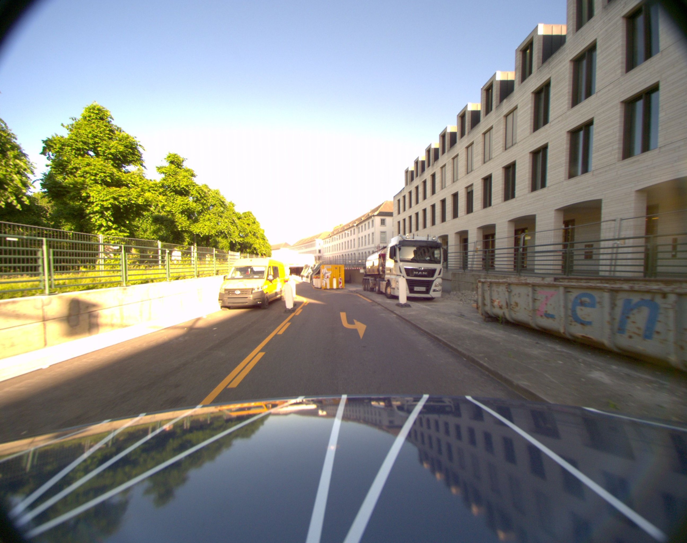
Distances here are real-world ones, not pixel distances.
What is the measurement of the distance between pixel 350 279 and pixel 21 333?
170ft

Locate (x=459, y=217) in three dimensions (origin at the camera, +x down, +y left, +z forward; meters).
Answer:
(-5.57, -11.29, 23.68)

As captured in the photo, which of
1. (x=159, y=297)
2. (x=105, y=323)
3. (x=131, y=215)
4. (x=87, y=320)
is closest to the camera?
(x=87, y=320)

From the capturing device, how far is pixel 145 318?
767cm

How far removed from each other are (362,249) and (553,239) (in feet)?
171

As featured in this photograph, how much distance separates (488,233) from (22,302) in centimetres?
2862

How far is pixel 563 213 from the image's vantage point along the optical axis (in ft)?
45.2

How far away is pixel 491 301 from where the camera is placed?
6680 mm

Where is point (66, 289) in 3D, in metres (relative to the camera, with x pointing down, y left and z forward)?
(0.42, 7.45, 6.46)

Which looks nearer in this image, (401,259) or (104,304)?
(104,304)

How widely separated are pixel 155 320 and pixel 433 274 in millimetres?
11532

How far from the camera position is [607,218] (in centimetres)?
1122

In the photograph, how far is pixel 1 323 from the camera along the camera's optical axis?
4329 mm

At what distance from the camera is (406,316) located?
8.48m

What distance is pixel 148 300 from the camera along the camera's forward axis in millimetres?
7799

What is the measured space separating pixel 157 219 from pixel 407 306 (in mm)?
23526

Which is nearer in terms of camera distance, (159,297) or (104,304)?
(104,304)

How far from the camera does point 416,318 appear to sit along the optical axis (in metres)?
8.04

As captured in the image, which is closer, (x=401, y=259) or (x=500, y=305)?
(x=500, y=305)

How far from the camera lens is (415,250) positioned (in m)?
13.7

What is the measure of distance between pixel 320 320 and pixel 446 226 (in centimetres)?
2226

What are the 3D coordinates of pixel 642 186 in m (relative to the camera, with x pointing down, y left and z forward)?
(-3.59, -12.25, 9.94)

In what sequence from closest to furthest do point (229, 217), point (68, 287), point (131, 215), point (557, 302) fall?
point (557, 302)
point (68, 287)
point (131, 215)
point (229, 217)
